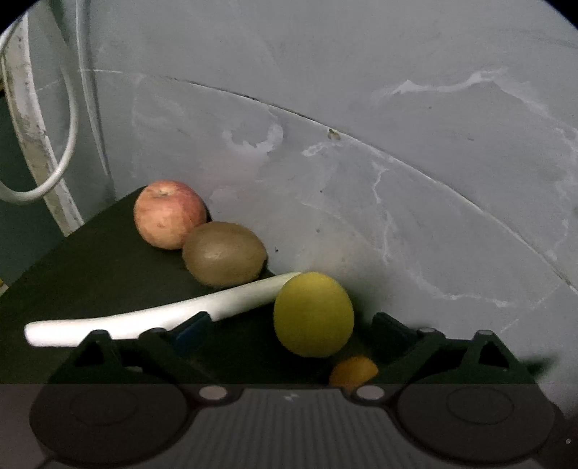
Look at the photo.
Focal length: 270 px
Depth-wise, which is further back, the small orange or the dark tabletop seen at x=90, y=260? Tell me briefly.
Looks like the dark tabletop.
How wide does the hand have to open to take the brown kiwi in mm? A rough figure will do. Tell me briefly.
Roughly 68 millimetres.
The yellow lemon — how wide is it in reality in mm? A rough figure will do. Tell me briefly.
Somewhere near 55 millimetres.
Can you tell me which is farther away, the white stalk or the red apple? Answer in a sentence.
It's the red apple.
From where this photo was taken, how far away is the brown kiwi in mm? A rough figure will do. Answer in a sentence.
It's 193 millimetres away.
